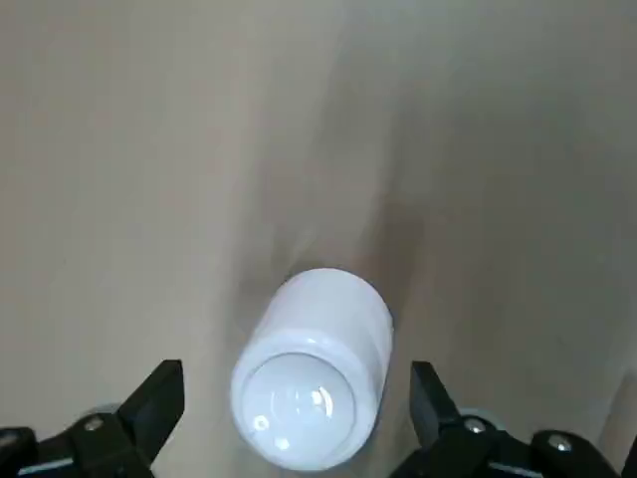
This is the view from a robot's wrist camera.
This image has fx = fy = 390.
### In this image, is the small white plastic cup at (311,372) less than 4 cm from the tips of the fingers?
Yep

